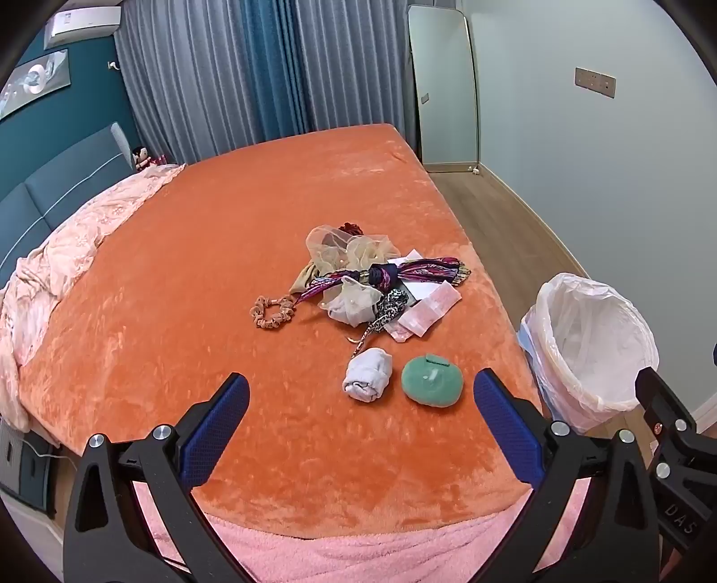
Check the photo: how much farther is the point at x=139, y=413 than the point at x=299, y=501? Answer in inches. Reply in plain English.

It's 2.9 inches deeper.

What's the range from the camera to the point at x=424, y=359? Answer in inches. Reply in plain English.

12.4 inches.

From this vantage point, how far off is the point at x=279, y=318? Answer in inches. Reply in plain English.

It's roughly 16.6 inches from the lens.

